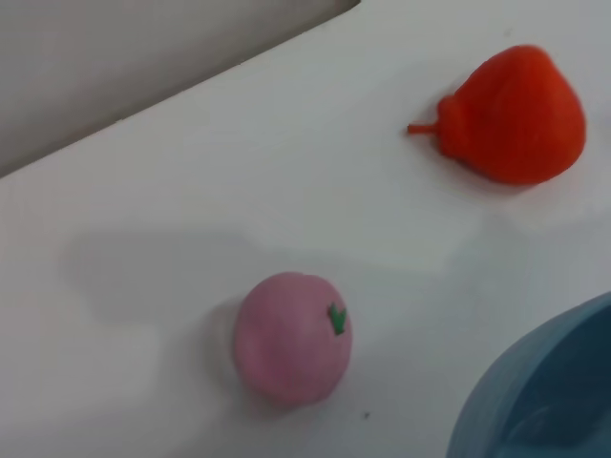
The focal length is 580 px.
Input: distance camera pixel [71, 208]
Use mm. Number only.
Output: 327
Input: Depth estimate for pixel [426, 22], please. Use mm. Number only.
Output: 425
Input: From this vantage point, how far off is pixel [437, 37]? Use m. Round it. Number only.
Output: 0.42
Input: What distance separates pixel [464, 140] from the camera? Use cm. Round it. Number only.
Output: 36
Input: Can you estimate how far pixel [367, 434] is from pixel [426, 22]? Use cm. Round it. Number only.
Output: 29
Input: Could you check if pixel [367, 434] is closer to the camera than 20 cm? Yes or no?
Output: no
